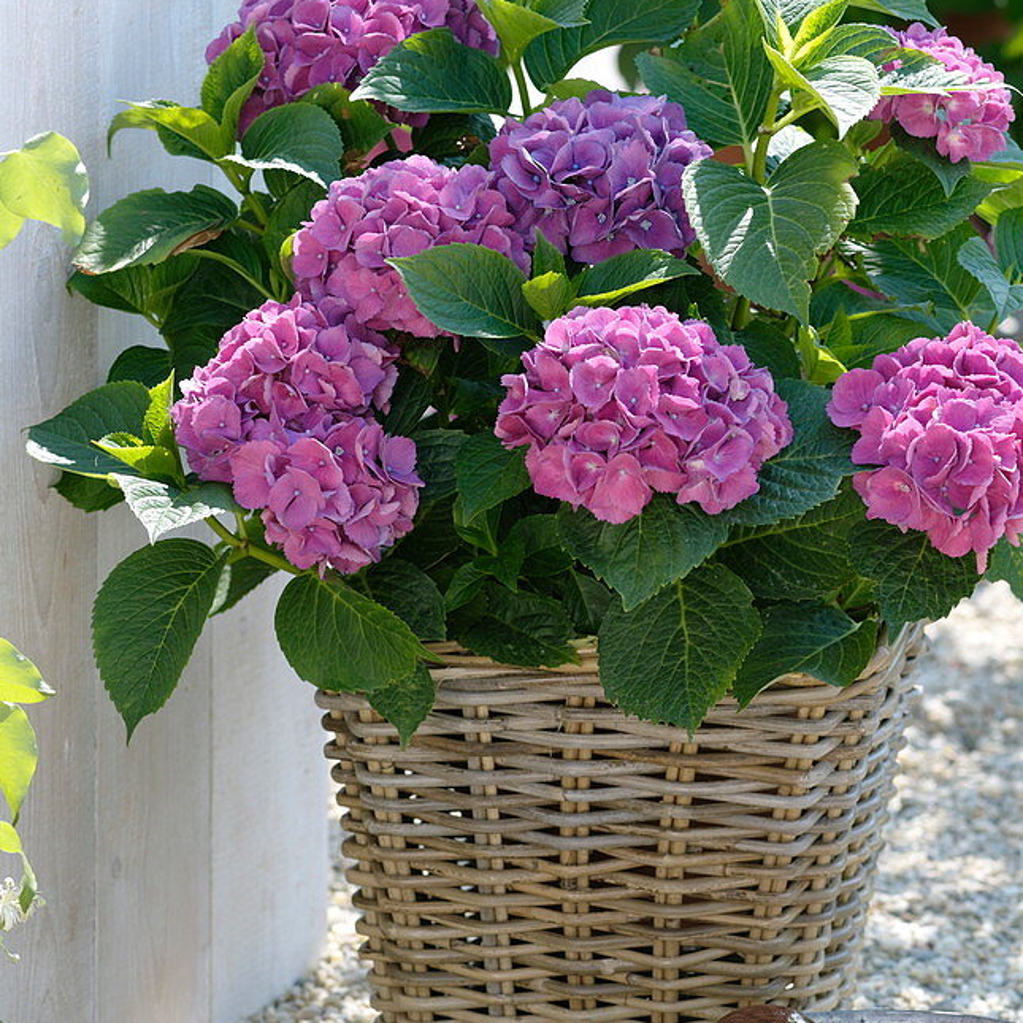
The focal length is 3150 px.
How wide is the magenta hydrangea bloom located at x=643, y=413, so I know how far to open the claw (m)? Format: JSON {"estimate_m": 0.14}
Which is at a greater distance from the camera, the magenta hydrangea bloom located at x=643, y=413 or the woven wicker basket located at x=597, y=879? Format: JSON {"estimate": "woven wicker basket"}
